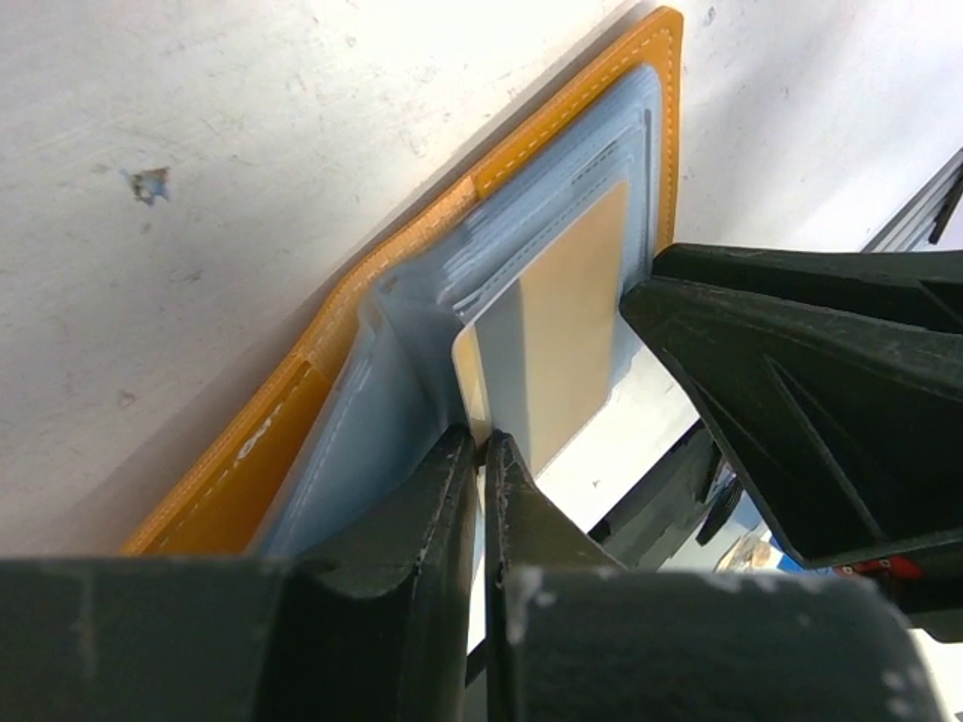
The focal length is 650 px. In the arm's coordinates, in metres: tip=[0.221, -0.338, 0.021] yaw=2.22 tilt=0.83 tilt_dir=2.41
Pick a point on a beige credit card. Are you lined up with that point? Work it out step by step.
Beige credit card: pixel (536, 346)
Spot straight below the gripper: (443, 415)
Offset right in the picture ≈ 0.019 m
Offset up in the picture ≈ 0.017 m
Picture right, in the arm's axes = (cos(yaw), sin(yaw)) = (cos(2.22), sin(2.22)) = (-0.605, 0.797)
Picture up, in the arm's axes = (-sin(yaw), cos(yaw)) = (-0.797, -0.605)
Move = offset right × picture right + offset up × picture up = 0.019 × (-0.605, 0.797) + 0.017 × (-0.797, -0.605) = (-0.025, 0.005) m
Goal = tip + move = (0.221, -0.338) + (-0.025, 0.005) = (0.196, -0.333) m
Distance to move = √((-0.025)² + 0.005²) = 0.025 m
Lined up (within 0.02 m)? 0.025 ≥ 0.02, so no
